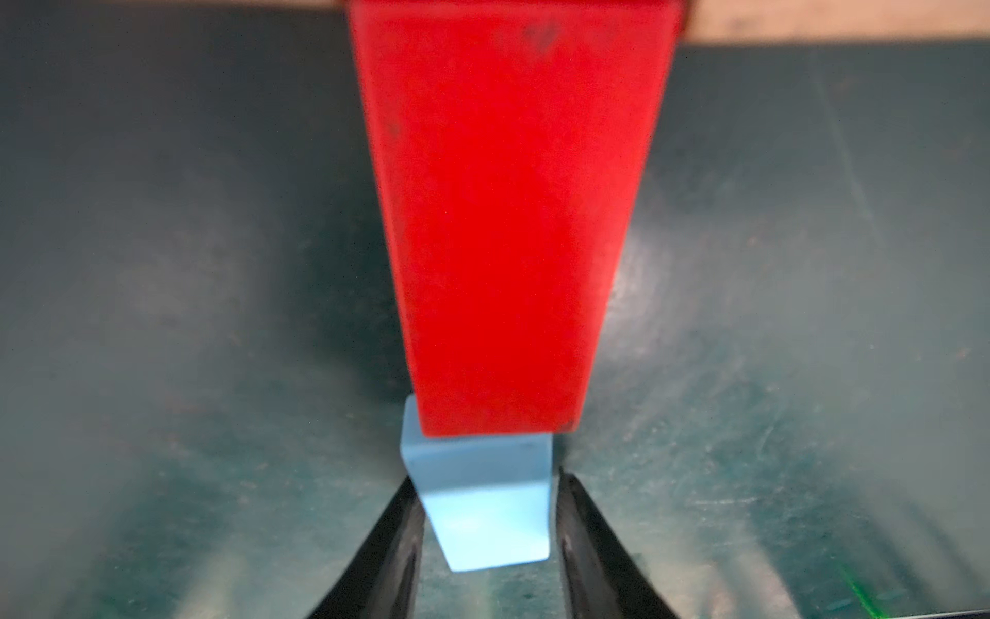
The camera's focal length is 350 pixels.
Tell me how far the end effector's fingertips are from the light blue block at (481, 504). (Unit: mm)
It's 17mm.
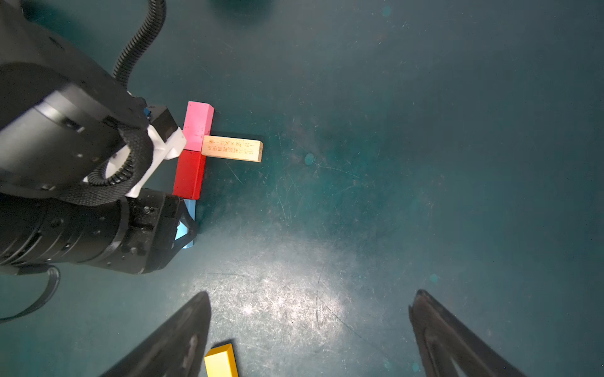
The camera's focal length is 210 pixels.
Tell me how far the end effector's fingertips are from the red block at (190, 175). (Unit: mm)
It's 247mm.
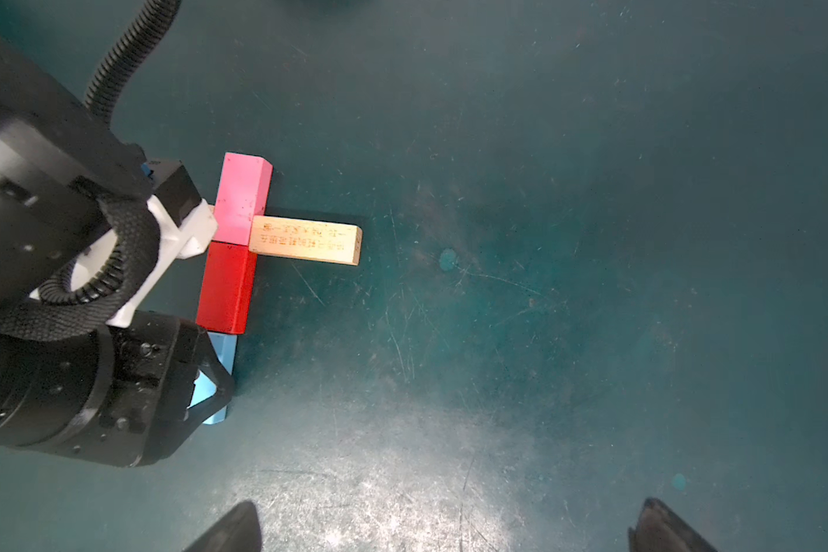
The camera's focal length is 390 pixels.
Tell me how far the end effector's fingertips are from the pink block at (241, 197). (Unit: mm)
It's 266mm.
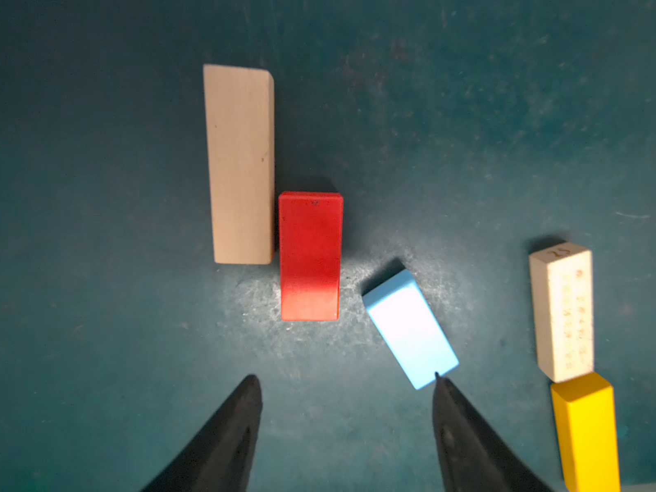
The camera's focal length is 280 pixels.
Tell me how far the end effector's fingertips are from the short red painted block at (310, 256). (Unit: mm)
It's 52mm.
